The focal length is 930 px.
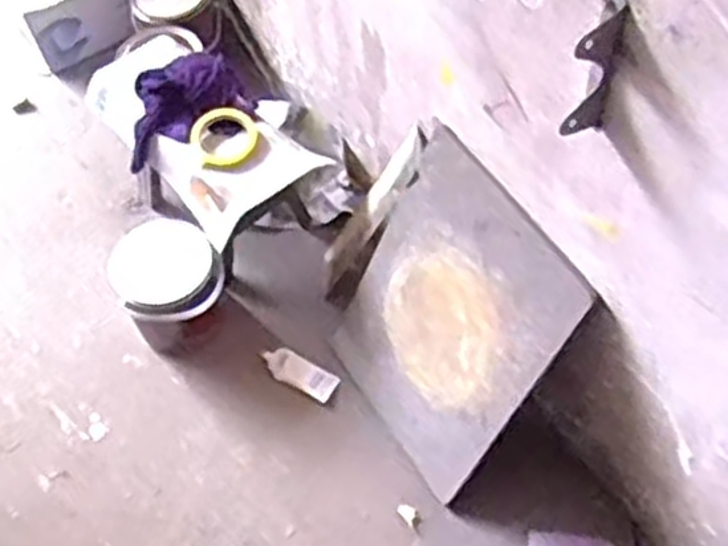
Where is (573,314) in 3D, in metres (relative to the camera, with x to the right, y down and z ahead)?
(0.243, 0.048, 1.098)

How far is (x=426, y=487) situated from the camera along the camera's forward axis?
135.1cm

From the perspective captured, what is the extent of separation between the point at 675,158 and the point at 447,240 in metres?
0.448

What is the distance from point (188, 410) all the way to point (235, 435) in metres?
0.085

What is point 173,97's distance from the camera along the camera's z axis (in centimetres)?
142.8

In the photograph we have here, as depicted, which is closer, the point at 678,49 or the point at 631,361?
the point at 678,49

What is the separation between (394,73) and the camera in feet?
4.164

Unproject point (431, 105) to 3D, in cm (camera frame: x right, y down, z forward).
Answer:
(8.9, -22.1, 122.5)

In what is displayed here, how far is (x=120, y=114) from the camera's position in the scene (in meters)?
1.479

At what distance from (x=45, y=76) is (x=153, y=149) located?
552 mm

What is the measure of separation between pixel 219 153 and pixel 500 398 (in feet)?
1.832

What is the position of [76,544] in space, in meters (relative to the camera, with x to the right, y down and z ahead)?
(-0.419, 0.394, 1.353)

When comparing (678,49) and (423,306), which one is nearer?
(678,49)

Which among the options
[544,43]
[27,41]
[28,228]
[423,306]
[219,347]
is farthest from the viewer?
[27,41]

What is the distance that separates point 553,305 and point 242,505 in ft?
1.847

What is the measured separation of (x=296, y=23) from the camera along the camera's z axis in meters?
1.522

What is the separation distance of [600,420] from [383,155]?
0.518 m

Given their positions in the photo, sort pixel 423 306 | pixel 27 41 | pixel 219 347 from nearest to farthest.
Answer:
pixel 423 306, pixel 219 347, pixel 27 41

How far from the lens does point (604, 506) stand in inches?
52.03

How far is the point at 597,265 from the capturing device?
1.047 m

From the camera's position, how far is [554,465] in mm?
1338

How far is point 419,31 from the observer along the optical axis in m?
1.136

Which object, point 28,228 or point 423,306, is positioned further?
point 28,228
